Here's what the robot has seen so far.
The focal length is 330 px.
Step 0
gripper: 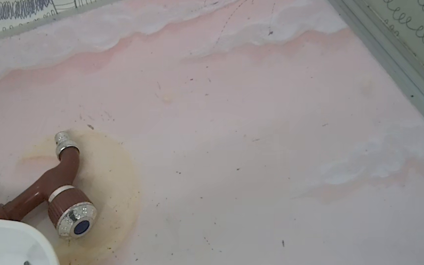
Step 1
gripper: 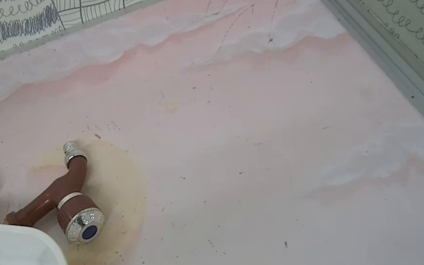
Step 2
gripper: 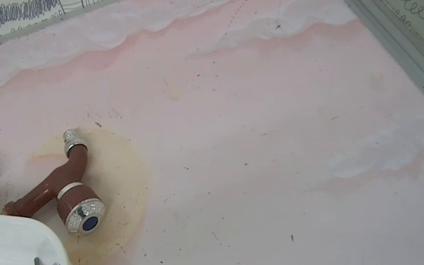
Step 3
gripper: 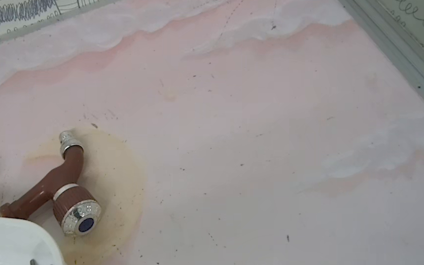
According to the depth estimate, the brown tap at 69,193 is 0.270 m from the camera.
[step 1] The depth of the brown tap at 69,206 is 0.276 m.
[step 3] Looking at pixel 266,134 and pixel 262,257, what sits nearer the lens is pixel 262,257.
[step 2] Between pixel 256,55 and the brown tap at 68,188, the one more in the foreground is the brown tap at 68,188.
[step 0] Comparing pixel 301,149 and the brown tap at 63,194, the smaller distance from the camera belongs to the brown tap at 63,194.
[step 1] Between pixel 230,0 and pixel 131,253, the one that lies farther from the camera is pixel 230,0.
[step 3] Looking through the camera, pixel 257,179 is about 0.317 m away.
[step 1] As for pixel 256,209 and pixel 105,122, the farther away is pixel 105,122.
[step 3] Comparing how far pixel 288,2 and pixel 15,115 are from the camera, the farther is pixel 288,2.
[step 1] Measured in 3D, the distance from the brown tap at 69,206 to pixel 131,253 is 0.069 m.
